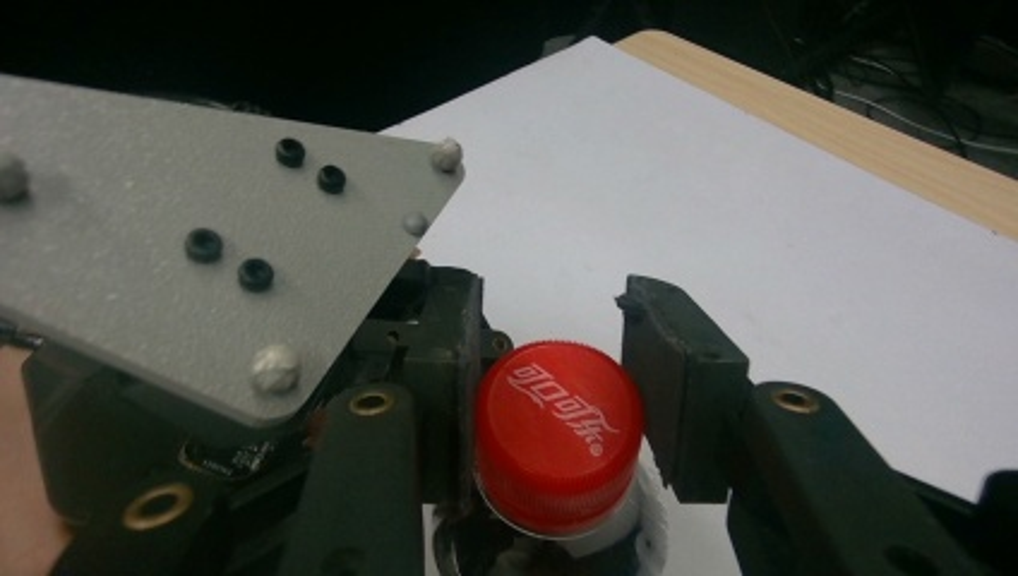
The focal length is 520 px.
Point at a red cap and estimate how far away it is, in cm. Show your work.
Pixel: (560, 411)
Edges: (559, 344), (559, 534)
Apparent span = 534 − 344 = 190 px
Real span ≈ 3.4 cm
Distance = focal length × real span ÷ apparent span = 520 × 3.4 ÷ 190 = 9.3 cm
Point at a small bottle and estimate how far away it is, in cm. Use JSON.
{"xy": [567, 514], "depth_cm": 8.8}
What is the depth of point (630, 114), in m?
0.465
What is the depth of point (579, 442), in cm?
9.0
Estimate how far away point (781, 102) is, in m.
0.491
